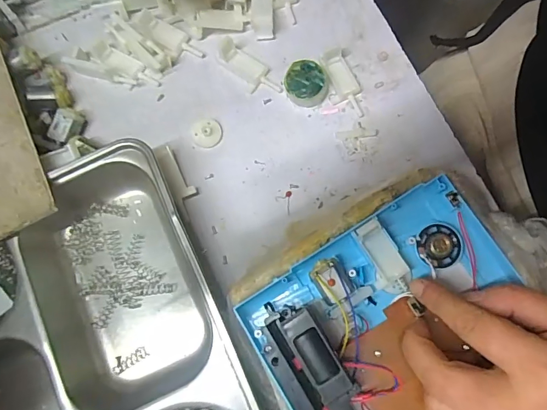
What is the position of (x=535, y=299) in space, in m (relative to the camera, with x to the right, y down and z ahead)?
(0.147, 0.053, 0.220)

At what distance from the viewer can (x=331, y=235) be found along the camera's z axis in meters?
0.27

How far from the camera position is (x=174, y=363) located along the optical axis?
291 mm

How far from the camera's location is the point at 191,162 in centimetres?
33.1

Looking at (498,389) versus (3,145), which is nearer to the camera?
(498,389)

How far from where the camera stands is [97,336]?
305 mm

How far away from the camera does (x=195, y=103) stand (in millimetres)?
341

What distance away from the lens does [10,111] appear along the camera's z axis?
0.31 metres

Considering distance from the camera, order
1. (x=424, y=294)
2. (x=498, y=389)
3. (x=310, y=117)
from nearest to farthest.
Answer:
(x=498, y=389)
(x=424, y=294)
(x=310, y=117)

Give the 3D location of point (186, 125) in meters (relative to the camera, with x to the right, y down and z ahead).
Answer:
(-0.068, -0.064, 0.337)

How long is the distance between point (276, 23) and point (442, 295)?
0.833 ft

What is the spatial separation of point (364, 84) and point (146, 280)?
0.23 meters

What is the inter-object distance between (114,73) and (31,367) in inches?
8.96

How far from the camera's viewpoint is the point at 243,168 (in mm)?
325

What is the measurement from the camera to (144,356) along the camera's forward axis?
29.7 centimetres

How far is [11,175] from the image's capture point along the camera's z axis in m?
0.30

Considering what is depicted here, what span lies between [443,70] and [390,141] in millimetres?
158

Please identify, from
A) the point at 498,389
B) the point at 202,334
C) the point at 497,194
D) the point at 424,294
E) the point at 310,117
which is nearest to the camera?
the point at 498,389

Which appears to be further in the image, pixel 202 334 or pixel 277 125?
pixel 277 125

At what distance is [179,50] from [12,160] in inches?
5.87

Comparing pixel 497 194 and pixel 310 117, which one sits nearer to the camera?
pixel 310 117

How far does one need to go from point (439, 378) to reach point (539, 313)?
72 millimetres

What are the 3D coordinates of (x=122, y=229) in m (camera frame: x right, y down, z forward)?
(-0.112, 0.018, 0.321)
